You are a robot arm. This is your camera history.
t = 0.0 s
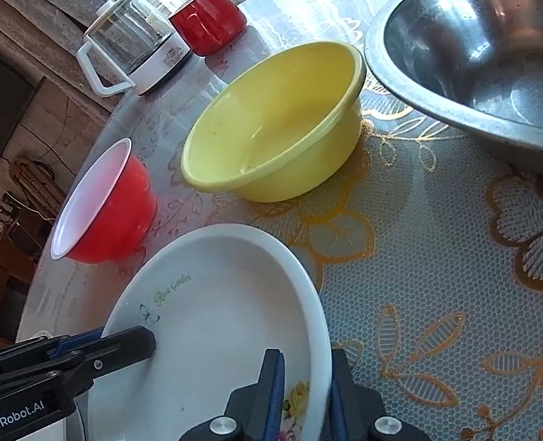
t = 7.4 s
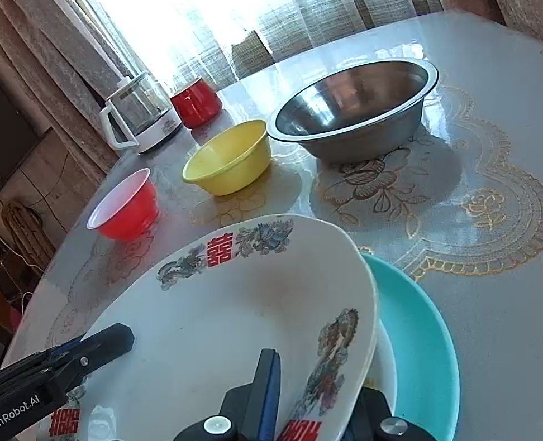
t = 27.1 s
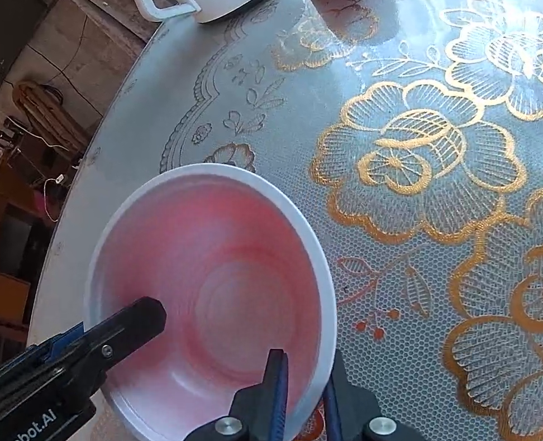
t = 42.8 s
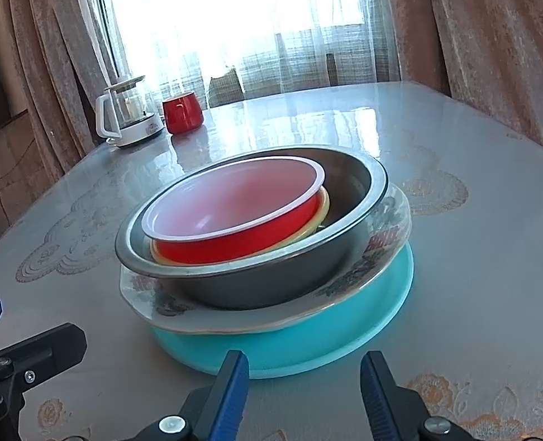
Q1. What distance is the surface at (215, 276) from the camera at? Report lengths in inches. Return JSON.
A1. {"value_in": 5.7}

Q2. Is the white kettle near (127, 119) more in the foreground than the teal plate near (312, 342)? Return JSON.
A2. {"value": false}

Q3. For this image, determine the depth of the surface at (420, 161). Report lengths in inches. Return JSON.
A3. {"value_in": 15.6}

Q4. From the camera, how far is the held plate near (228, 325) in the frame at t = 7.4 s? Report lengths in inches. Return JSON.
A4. {"value_in": 7.3}

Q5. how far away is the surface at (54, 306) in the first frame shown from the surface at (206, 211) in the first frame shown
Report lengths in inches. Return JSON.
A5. {"value_in": 10.5}

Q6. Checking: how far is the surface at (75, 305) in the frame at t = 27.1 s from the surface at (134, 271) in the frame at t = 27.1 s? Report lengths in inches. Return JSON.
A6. {"value_in": 7.4}

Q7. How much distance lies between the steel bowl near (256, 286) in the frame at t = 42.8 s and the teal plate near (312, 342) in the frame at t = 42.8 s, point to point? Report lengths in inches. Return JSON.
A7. {"value_in": 2.2}

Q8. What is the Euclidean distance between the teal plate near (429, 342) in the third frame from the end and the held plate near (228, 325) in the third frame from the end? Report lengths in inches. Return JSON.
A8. {"value_in": 4.3}

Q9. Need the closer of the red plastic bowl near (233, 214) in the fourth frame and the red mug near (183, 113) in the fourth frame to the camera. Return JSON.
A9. {"value": "red plastic bowl"}

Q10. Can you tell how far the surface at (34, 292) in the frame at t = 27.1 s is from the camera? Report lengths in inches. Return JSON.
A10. {"value_in": 84.9}

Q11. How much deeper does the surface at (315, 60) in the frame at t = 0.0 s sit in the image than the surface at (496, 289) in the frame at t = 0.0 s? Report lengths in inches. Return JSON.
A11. {"value_in": 3.7}

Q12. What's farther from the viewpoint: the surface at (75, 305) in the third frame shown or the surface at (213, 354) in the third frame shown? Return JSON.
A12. {"value": "surface at (75, 305) in the third frame shown"}

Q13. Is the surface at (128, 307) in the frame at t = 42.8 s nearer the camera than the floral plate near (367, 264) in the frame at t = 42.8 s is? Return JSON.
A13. {"value": false}

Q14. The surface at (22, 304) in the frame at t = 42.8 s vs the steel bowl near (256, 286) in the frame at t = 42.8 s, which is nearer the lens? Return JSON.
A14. {"value": "steel bowl near (256, 286) in the frame at t = 42.8 s"}

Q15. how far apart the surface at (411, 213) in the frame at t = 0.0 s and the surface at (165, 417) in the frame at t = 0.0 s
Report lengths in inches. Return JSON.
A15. {"value_in": 6.4}

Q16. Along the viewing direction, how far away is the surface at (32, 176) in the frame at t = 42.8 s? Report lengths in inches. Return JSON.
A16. {"value_in": 56.0}

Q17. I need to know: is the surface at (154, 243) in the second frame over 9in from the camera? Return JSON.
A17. {"value": true}

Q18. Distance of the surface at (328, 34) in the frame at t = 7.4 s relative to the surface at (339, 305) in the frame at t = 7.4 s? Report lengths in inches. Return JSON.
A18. {"value_in": 42.0}

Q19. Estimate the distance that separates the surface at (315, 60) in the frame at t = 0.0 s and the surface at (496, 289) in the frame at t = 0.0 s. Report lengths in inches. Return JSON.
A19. {"value_in": 6.6}

